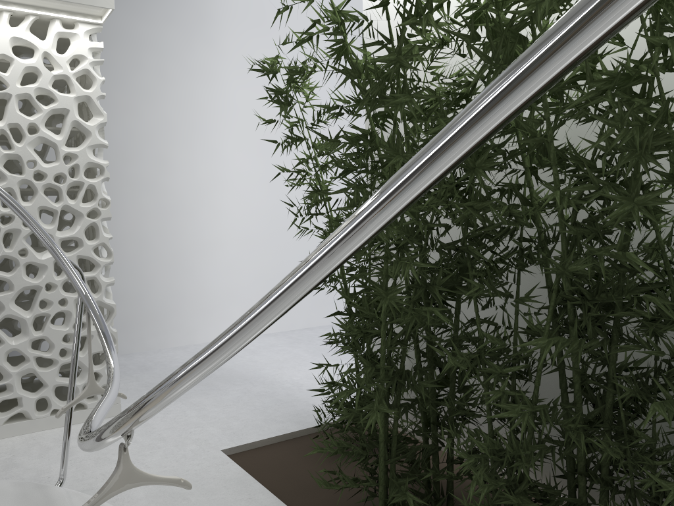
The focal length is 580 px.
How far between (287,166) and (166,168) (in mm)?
1690

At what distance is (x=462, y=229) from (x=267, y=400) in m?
2.93

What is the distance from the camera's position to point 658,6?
89.7 inches

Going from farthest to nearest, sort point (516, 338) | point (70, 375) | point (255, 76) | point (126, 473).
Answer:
point (255, 76), point (70, 375), point (516, 338), point (126, 473)

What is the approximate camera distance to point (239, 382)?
5.64m

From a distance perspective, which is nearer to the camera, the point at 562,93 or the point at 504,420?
the point at 562,93

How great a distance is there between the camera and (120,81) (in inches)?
269

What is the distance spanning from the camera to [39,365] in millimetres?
4858

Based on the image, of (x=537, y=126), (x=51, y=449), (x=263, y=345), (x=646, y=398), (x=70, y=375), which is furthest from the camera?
(x=263, y=345)

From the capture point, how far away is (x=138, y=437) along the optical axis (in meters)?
4.27

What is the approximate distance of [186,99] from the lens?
7.26 metres

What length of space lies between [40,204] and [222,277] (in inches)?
133

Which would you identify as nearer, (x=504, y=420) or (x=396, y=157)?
(x=396, y=157)

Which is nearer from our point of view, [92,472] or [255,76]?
[92,472]

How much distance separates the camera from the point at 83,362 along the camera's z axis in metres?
4.59

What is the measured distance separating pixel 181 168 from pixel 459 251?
5305mm

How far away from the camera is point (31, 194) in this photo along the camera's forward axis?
496 centimetres

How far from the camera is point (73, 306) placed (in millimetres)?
4541

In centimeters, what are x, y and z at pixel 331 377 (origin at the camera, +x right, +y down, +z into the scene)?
(-3, 67, 315)

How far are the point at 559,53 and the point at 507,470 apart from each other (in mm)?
2085

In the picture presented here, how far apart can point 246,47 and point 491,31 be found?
5.69 metres

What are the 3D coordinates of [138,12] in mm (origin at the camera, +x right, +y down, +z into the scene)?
(-2348, -2839, 6907)

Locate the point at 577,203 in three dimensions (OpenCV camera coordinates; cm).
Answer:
(92, -19, 224)
